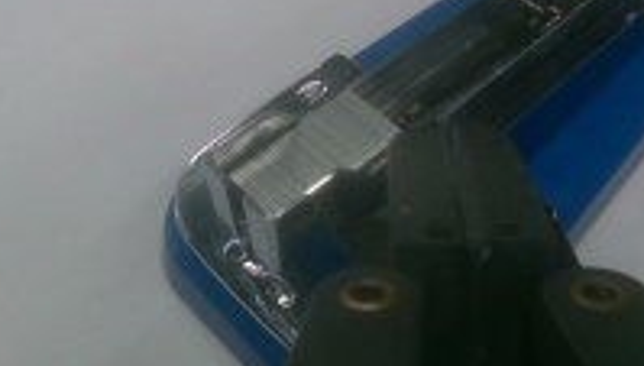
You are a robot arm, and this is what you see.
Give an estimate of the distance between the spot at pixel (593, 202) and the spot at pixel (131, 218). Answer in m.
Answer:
0.087 m
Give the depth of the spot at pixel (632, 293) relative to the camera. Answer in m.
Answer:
0.069 m
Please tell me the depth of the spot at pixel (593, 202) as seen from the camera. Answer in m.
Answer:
0.125 m
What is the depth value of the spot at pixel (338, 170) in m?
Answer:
0.087 m
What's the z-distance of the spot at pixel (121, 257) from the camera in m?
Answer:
0.133 m
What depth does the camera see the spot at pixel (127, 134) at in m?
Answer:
0.149 m
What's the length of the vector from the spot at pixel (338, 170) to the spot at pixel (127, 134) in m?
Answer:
0.075 m
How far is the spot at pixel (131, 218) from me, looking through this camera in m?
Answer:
0.137 m
